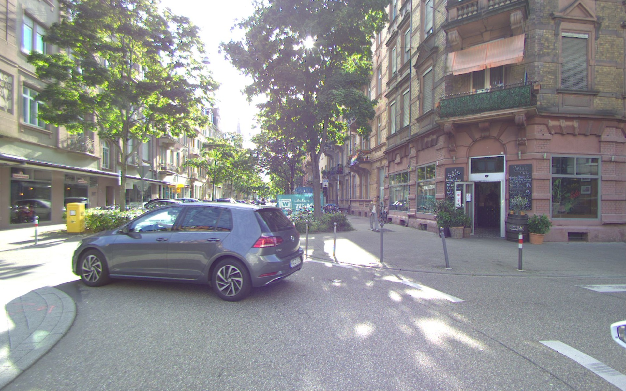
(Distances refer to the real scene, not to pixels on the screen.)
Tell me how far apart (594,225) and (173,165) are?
40426 millimetres

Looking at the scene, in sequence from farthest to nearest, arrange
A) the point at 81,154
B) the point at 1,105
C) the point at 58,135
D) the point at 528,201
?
the point at 81,154 → the point at 58,135 → the point at 1,105 → the point at 528,201

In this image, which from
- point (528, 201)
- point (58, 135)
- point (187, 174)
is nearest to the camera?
point (528, 201)

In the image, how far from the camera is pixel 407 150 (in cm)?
1703

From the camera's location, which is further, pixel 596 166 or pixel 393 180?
pixel 393 180

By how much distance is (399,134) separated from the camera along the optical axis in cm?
1862

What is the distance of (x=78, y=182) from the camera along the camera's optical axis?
2165 cm

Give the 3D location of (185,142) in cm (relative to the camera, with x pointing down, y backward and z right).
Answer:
(-757, -4564, -1843)

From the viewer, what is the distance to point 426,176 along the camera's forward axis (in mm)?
16647

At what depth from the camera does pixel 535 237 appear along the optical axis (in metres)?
11.1

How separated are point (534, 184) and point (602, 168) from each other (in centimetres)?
289

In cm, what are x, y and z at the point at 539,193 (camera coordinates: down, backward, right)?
(-15, -1168, 814)

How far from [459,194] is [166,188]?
33.5 metres

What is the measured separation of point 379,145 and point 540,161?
11405 mm

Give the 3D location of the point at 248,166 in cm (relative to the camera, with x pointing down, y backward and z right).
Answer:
(-418, -4395, -914)

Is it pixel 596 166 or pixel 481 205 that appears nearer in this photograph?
pixel 596 166

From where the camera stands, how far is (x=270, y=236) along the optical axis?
4.67m

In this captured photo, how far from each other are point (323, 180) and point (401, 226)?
1648cm

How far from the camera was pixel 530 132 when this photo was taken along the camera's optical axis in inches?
457

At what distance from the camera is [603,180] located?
12.0 meters

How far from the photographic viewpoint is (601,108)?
11988mm

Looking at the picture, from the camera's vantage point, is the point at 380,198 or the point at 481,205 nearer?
the point at 481,205

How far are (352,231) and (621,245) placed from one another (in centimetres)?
916
